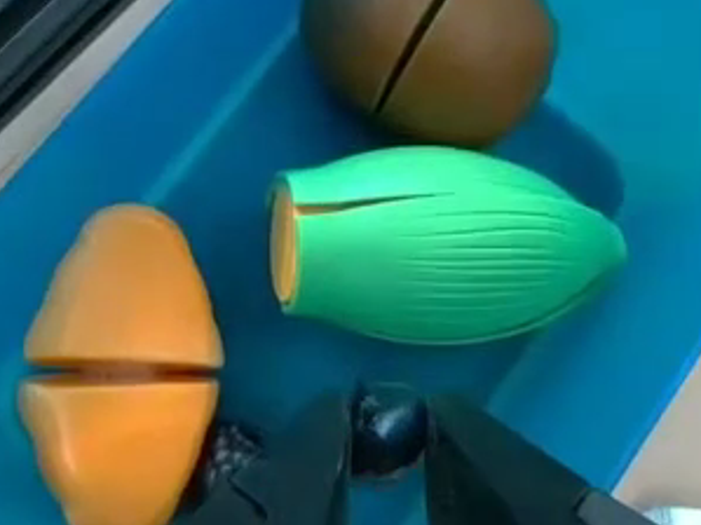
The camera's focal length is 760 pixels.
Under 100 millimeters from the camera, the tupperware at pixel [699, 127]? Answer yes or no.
no

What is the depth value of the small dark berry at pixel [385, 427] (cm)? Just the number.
9.9

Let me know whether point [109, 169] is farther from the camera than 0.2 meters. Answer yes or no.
no

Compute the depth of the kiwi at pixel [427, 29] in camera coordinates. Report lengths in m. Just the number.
0.177

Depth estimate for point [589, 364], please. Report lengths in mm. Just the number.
188

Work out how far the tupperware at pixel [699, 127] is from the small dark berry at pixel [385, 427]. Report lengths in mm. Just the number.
142

